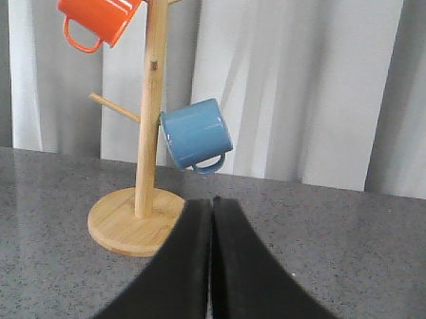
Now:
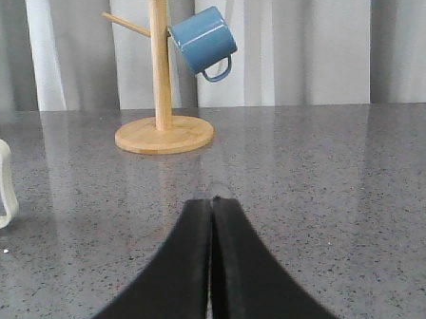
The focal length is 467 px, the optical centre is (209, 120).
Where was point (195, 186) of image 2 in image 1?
out of view
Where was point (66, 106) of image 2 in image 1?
[42, 147]
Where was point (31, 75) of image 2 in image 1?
[8, 106]
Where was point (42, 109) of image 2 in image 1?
[16, 146]
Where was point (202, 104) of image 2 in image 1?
hidden
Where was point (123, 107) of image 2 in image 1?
[103, 157]
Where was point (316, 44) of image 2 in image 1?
[318, 125]
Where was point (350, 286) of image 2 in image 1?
out of view
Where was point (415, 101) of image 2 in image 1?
[410, 195]
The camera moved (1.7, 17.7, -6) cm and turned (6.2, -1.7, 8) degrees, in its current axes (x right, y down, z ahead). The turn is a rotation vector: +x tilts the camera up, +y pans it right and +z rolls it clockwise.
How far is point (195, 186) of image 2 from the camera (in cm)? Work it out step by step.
Match in image 1: out of view, so can't triangulate
Depth: about 48.3 cm
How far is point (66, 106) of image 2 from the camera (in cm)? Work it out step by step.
Match in image 1: (42, 147)
Lens distortion: small
Without the rotation = (42, 147) rotated by (-6.2, 1.7, -8) degrees = (64, 220)
Disparity in y = 220 - 106 = 114 px
Pixels from centre = 220 - 120 = 100 px
Depth = (focal length * move down - pixels from centre * move ahead) / disparity = (467 * 17.7 - 100 * (-6)) / 114 = (8265.9 - (-600)) / 114 = 8865.9 / 114 = 77.8 cm
